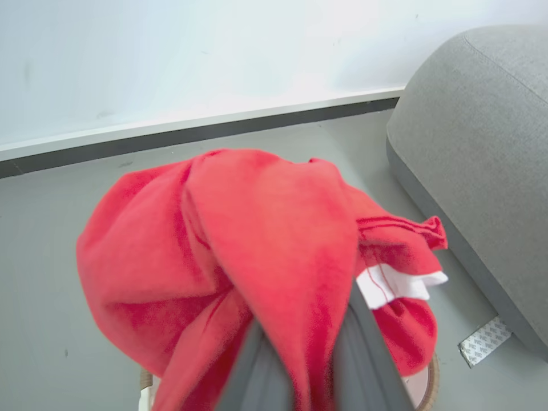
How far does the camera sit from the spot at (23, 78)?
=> Roughly 18.2 inches.
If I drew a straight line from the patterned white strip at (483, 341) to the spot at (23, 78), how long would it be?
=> Roughly 34.9 inches.
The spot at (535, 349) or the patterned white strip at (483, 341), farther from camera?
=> The patterned white strip at (483, 341).
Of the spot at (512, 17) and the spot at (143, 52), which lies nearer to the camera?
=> The spot at (143, 52).
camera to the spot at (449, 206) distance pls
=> Roughly 18.1 inches.
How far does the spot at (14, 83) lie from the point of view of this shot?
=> Roughly 18.2 inches.
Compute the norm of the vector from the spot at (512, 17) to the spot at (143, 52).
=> Roughly 36.3 inches.
